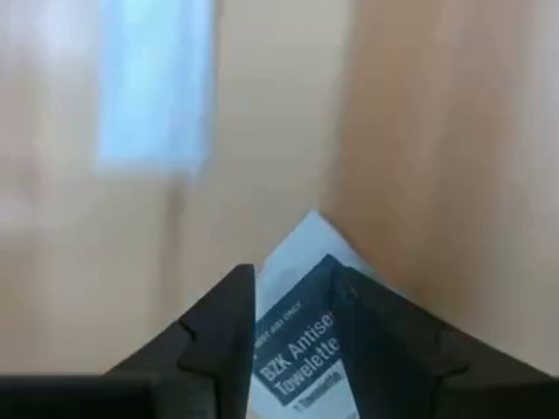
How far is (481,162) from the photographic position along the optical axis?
8.6cm

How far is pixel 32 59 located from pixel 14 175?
32 mm

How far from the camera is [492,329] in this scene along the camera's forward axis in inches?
3.61

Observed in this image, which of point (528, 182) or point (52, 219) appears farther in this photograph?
point (52, 219)

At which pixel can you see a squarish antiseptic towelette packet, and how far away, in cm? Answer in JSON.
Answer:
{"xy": [311, 349], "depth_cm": 10.4}

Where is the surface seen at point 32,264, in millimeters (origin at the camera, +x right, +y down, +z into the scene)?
(-71, 16, 123)

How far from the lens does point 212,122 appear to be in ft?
0.32

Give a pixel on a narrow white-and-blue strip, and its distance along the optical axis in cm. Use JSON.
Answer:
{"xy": [154, 59], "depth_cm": 10.0}

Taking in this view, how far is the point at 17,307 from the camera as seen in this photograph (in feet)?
0.42

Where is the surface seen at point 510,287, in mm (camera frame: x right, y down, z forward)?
(45, 15, 89)

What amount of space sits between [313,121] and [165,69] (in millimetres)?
36

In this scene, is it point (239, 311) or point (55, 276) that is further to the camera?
point (55, 276)

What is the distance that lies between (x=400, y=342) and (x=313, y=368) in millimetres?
40

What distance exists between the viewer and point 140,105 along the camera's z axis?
0.339ft

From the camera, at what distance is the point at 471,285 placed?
0.09 m

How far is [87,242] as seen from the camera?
0.378 ft

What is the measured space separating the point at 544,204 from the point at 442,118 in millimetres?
24

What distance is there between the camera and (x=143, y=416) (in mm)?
35

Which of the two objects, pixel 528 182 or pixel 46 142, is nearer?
pixel 528 182
